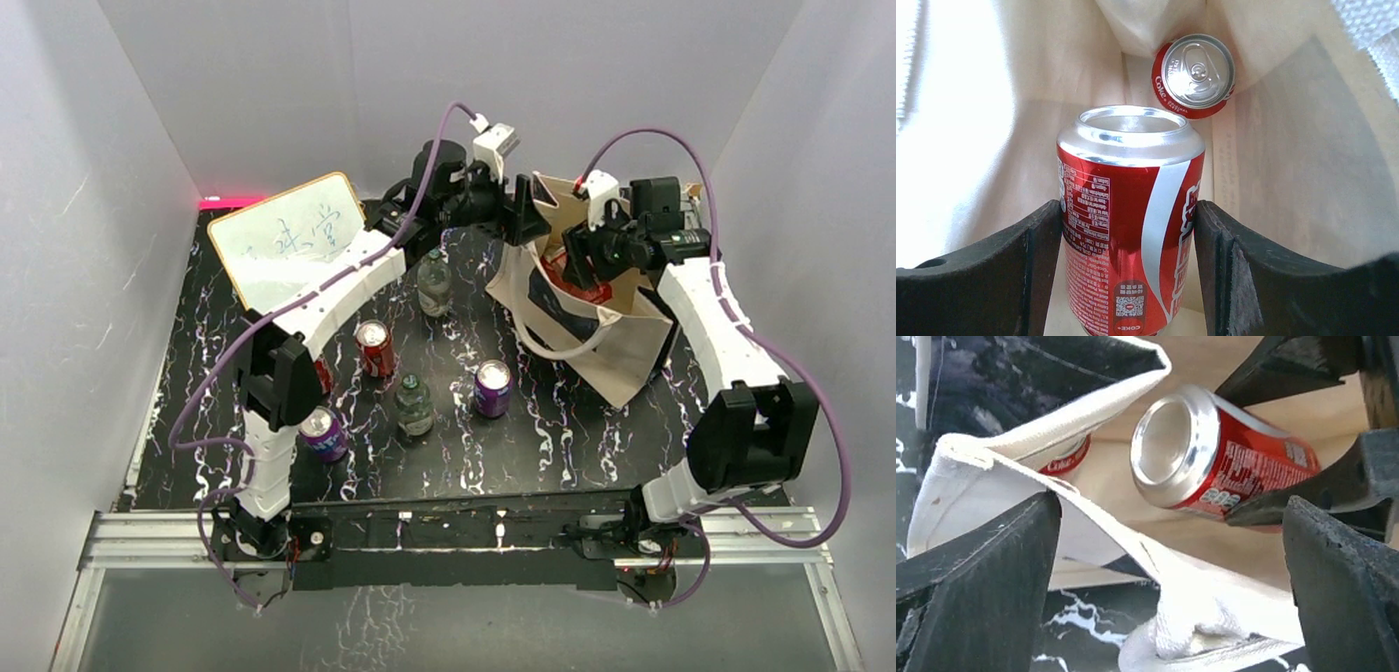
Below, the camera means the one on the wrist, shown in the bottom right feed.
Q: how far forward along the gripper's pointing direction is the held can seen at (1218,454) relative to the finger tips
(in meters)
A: approximately 0.058 meters
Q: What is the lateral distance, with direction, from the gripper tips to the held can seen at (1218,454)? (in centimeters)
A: right 2.3 centimeters
